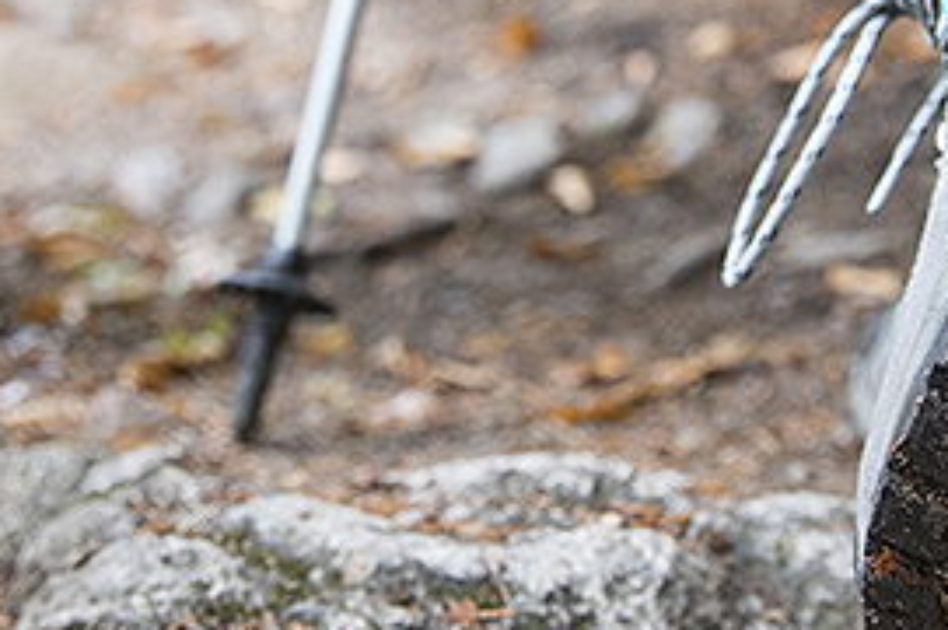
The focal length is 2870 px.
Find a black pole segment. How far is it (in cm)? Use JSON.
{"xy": [267, 330], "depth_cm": 111.5}
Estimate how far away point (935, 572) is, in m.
0.781
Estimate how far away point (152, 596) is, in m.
0.903
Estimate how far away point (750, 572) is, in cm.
95.1
